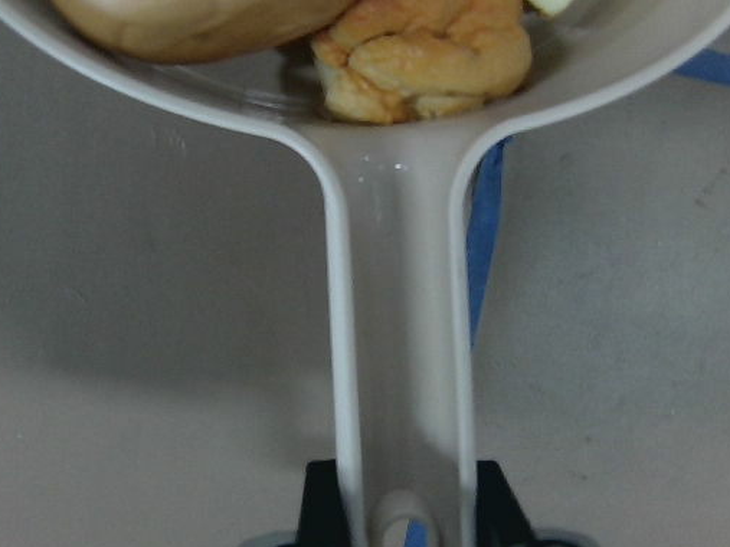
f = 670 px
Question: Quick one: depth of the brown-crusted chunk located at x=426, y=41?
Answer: I'd say 6 inches.

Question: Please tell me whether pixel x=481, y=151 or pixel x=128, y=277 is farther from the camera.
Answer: Pixel x=128, y=277 is the more distant one.

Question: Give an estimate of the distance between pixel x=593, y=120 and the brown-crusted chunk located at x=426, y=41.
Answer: Approximately 3 inches.

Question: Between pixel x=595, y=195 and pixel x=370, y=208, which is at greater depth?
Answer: Pixel x=595, y=195 is further away.

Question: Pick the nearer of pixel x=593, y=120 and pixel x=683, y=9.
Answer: Pixel x=683, y=9 is nearer.

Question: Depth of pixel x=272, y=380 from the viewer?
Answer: Estimated at 9 inches.

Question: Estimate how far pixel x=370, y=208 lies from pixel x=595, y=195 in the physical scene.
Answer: About 4 inches.

